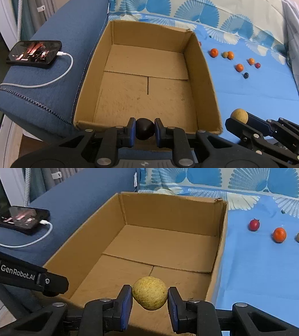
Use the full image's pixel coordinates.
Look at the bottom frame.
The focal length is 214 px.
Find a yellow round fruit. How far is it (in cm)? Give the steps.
Location: (149, 292)
Opposite edges: (137, 280), (164, 304)
Size in pixels = sqrt((164 - 137)^2 + (304 - 280)^2) = 36 px
Physical size ≈ 2.4 cm
Distance = focal length * physical size / size in pixels = 214 * 2.4 / 36 = 14.3 cm
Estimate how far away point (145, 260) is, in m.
0.481
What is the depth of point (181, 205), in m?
0.501
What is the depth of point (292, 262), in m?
0.432
